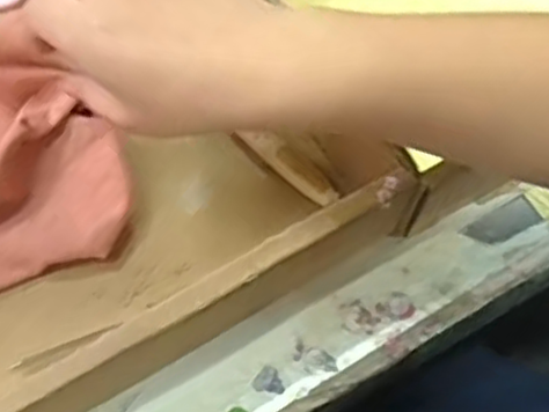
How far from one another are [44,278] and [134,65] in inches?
5.24

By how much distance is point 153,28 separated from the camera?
35.0 centimetres

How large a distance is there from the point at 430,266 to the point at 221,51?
0.565 ft

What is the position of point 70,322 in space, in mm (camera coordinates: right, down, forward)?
(-105, 59, 412)

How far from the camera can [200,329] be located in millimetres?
425

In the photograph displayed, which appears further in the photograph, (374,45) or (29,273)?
(29,273)

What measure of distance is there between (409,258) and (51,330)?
19.2 cm

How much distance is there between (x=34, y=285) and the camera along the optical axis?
1.374 ft

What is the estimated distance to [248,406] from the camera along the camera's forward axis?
40.2 centimetres

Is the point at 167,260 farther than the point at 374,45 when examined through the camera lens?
Yes

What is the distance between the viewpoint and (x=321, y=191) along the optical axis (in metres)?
0.448

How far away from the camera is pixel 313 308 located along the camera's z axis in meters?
0.430

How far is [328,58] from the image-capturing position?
347 mm

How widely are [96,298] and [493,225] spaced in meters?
0.215

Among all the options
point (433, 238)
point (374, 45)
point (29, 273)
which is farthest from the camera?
point (433, 238)

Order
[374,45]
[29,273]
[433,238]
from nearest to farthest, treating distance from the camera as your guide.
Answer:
[374,45] → [29,273] → [433,238]

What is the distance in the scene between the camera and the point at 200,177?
1.488ft

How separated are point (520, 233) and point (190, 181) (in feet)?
0.585

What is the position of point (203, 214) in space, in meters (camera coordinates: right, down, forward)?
(-0.039, 0.005, 0.447)

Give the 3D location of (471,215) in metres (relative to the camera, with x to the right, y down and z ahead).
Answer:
(0.105, 0.006, 0.461)

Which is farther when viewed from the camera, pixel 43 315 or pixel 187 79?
pixel 43 315

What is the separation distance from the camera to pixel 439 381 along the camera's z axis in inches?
19.49
